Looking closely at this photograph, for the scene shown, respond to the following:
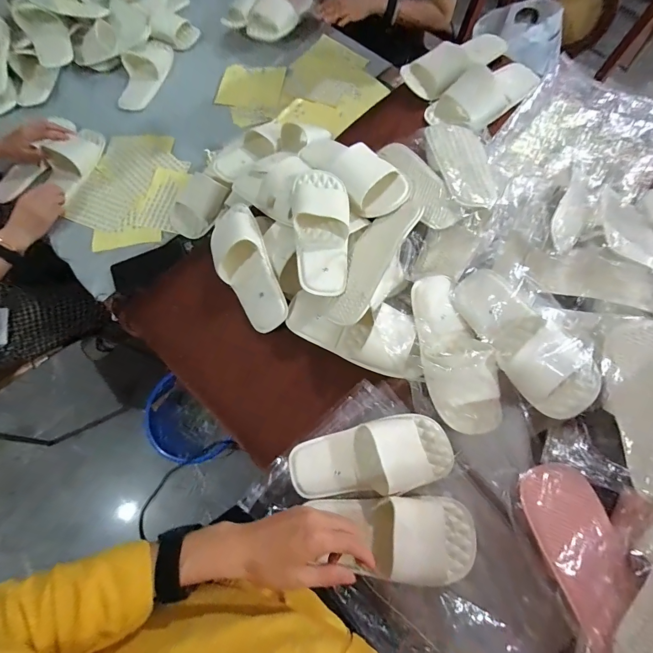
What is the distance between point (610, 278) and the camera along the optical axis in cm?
53.4

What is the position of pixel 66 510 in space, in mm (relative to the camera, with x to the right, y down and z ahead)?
(-945, 671, 1241)

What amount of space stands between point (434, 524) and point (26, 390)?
140.5 cm

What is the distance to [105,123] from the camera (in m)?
0.877

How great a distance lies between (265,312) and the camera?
1.866ft

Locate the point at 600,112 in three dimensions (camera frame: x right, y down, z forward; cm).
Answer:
(55.2, -43.0, 68.6)

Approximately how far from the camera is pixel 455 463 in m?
0.499

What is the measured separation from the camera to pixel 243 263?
59.8 centimetres

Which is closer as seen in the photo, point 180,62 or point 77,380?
point 180,62

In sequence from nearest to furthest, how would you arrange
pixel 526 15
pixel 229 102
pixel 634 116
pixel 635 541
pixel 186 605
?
pixel 186 605
pixel 635 541
pixel 634 116
pixel 229 102
pixel 526 15

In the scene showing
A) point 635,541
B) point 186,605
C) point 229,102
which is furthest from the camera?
point 229,102

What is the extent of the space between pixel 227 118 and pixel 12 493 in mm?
1470

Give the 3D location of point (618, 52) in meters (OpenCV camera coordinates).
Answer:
(0.801, -0.752, 0.937)

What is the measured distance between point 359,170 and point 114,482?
137.5 cm

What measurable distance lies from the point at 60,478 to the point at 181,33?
5.016ft

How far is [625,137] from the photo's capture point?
0.663m

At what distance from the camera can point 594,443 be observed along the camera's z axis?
479 millimetres

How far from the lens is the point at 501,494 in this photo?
1.561ft

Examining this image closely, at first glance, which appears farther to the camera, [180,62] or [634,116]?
[180,62]

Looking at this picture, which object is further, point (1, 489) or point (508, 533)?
point (1, 489)

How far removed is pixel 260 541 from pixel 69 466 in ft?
4.316

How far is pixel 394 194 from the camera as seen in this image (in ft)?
1.978

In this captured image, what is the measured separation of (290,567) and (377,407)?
0.261 meters
